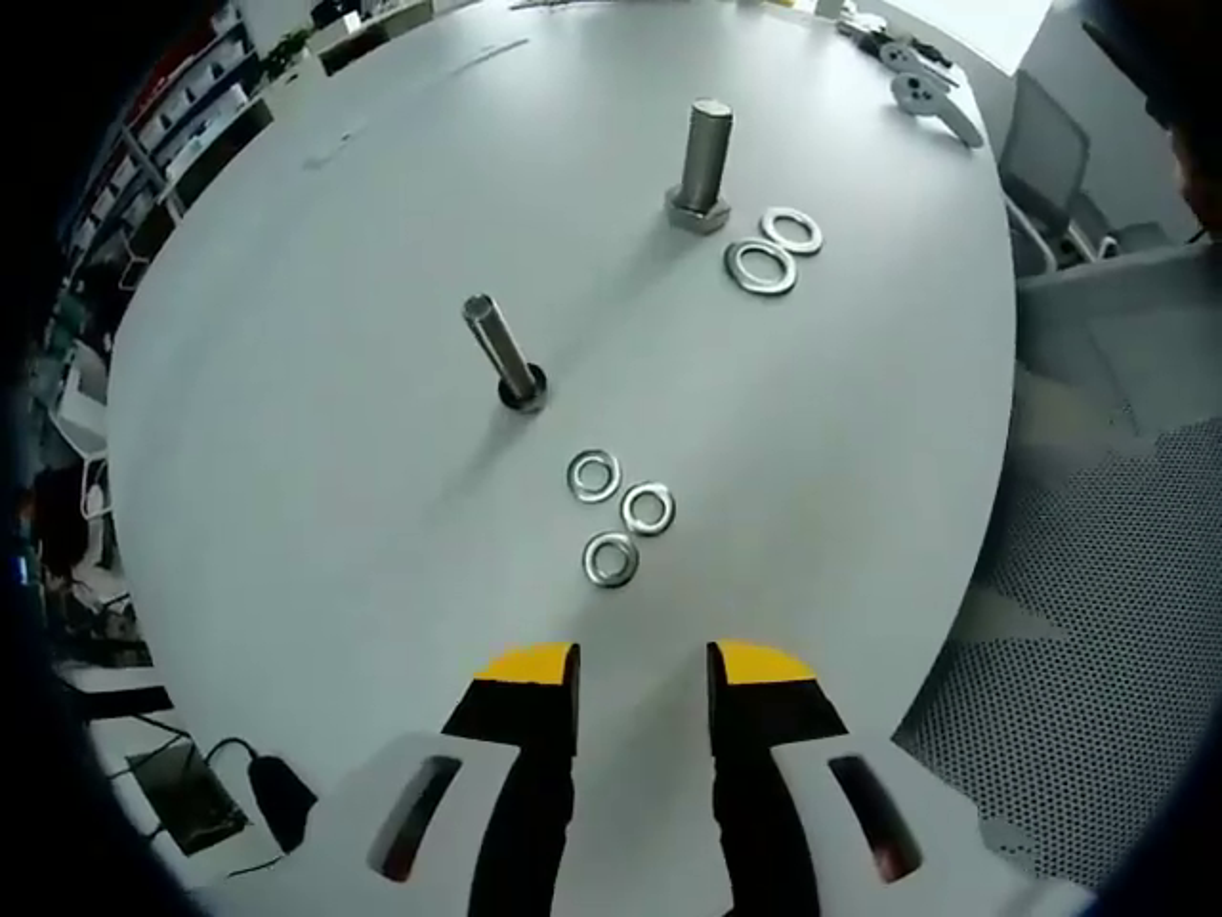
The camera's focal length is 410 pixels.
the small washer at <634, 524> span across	1.9cm
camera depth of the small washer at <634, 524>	13.9cm
